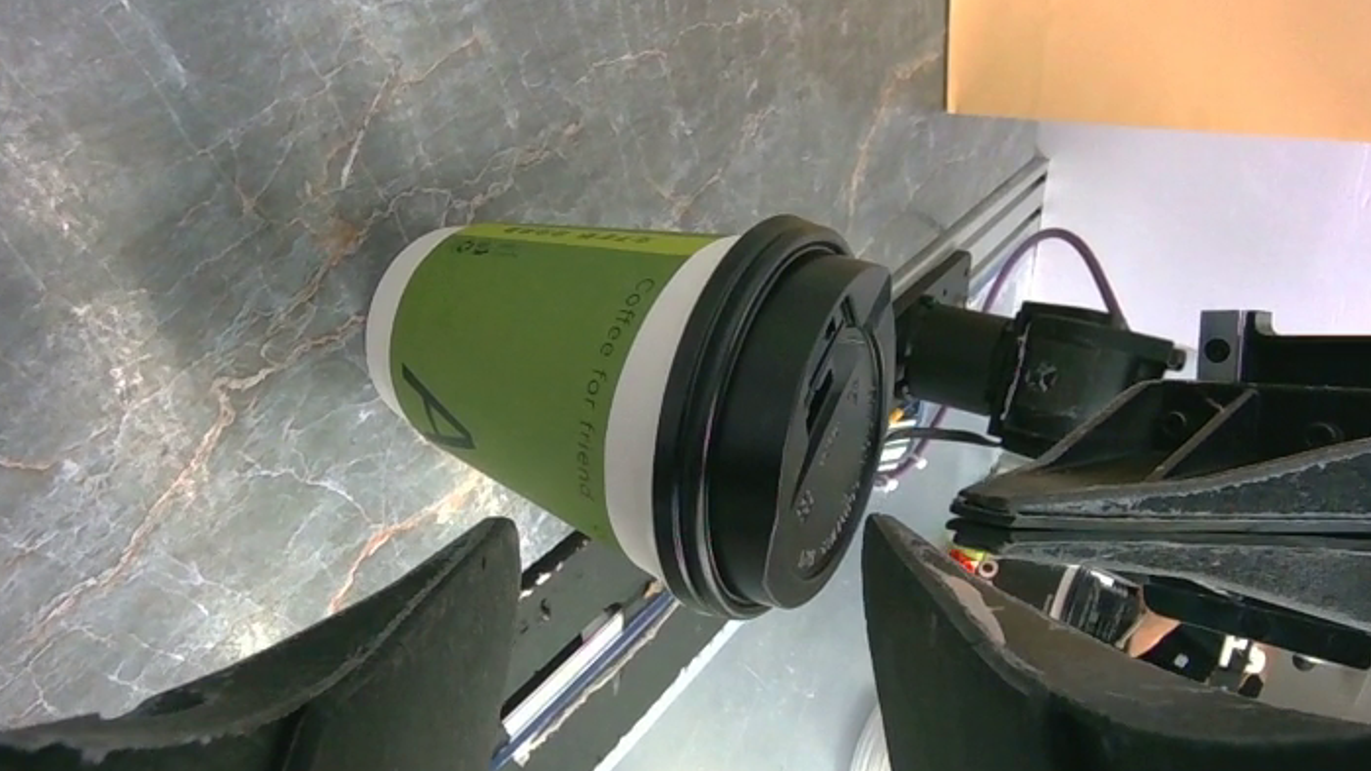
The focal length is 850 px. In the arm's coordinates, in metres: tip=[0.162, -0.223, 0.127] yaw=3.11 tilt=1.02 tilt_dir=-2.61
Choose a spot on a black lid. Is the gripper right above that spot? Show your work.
Black lid: pixel (779, 389)
Going straight down, the gripper lands at: (301, 391)
Error right in the image ≈ 0.023 m
Error up in the image ≈ 0.020 m
Image right, in the arm's axes = (cos(yaw), sin(yaw)) = (cos(3.11), sin(3.11)) = (-1.000, 0.032)
Image up, in the arm's axes = (-sin(yaw), cos(yaw)) = (-0.032, -1.000)
Move = error right × image right + error up × image up = 0.023 × (-1.000, 0.032) + 0.020 × (-0.032, -1.000) = (-0.024, -0.019) m
New position = tip + move = (0.162, -0.223) + (-0.024, -0.019) = (0.138, -0.242) m
Distance to move = √((-0.024)² + (-0.019)²) = 0.031 m
Lined up (within 0.02 m)? 0.031 ≥ 0.02, so no
